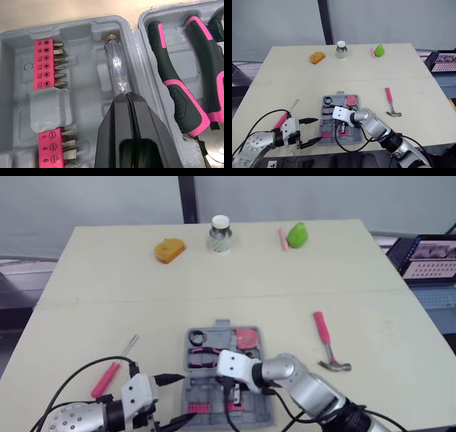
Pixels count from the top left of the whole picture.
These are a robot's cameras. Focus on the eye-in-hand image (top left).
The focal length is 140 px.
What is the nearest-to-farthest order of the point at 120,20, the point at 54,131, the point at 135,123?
1. the point at 135,123
2. the point at 54,131
3. the point at 120,20

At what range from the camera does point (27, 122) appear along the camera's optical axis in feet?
0.363

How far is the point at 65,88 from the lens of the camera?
11.1 centimetres

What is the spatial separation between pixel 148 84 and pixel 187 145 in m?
0.050

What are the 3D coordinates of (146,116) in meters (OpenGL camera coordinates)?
(0.017, -0.016, -0.068)

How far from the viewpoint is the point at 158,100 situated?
0.102m

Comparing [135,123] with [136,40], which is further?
[136,40]

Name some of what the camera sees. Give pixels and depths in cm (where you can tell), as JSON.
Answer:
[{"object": "clear driver handle", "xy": [116, 68]}, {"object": "pliers", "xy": [172, 81], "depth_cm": 10.8}]

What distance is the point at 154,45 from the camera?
0.120m

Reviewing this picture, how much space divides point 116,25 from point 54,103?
3.36 inches

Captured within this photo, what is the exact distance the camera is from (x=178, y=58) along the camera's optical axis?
12.2cm

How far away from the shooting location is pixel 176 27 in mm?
135

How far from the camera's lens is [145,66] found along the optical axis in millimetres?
110

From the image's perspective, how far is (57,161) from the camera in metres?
0.092

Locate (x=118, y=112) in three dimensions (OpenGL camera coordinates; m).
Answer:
(0.003, -0.015, -0.070)

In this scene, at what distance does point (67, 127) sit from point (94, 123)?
20 millimetres

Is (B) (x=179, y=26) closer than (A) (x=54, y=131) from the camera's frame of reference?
No

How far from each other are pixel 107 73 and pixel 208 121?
3.28 inches
